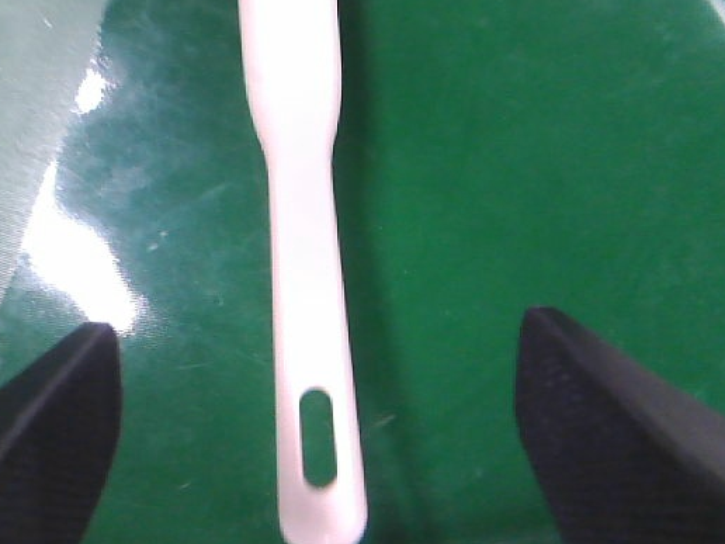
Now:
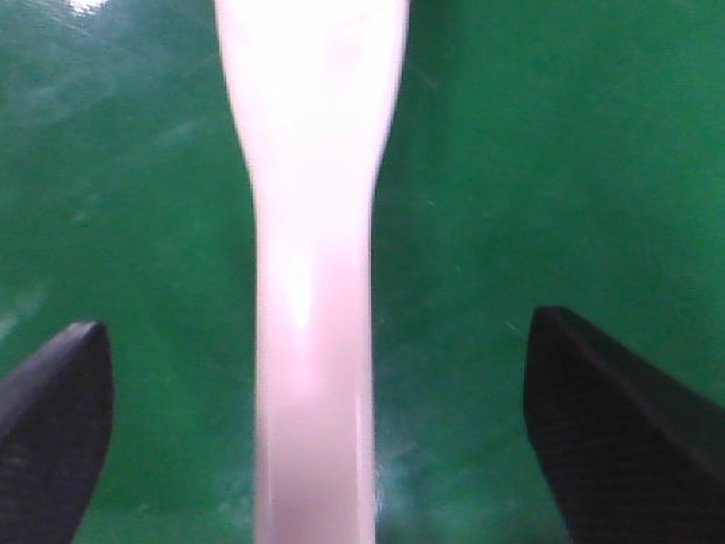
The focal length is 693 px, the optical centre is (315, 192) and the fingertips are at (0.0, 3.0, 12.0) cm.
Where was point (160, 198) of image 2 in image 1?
[205, 232]
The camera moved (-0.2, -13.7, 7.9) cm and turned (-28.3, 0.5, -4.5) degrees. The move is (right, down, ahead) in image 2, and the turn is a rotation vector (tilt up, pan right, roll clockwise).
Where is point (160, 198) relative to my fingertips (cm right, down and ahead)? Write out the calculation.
Same point in image 1: (205, 232)
Lens distortion: small
Without the rotation = (205, 232) rotated by (28.3, -0.5, 4.5) degrees = (198, -142)
Disparity in y = -142 − 198 = -340 px
Pixels from centre = -142 − 192 = -334 px
Depth = (focal length × move down − pixels from centre × move ahead) ÷ disparity = (693 × (-13.7) − (-334) × 7.9) ÷ (-340) = (-9494.1 − (-2638.6)) ÷ (-340) = -6855.5 ÷ (-340) = 20.2 cm
Right of the camera = (x − centre x) × depth ÷ focal length = (160 − 315) × 20.2 ÷ 693 = -4.5 cm
Down from the camera = (y − centre y) × depth ÷ focal length = (198 − 192) × 20.2 ÷ 693 = 0.2 cm
Offset = (right, down, depth) − fingertips = (-4.5, 0.2, 20.2) − (0.0, 3.0, 12.0) = (-4.5, -2.8, 8.2) cm
Between the fingers? no
